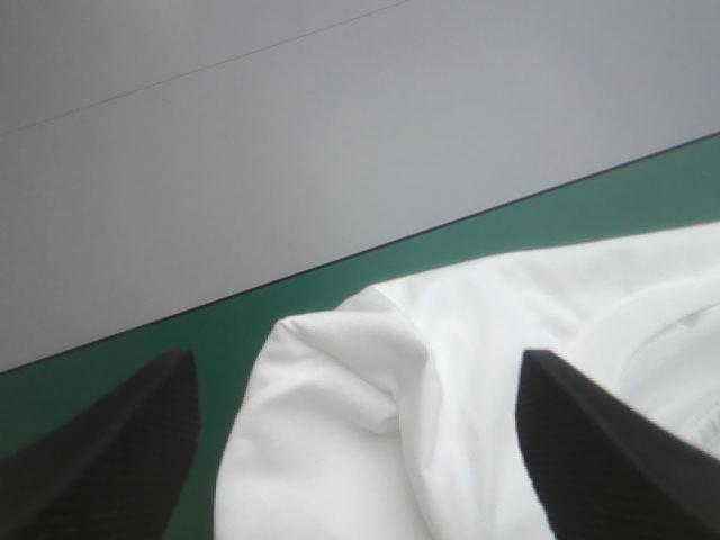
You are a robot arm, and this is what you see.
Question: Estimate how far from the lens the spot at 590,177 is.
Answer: I'd say 305 mm.

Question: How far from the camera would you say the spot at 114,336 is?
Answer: 290 mm, roughly.

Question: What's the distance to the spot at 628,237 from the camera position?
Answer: The depth is 273 mm.

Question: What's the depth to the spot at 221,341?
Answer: The spot at 221,341 sits about 277 mm away.

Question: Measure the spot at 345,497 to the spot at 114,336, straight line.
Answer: That's roughly 148 mm.

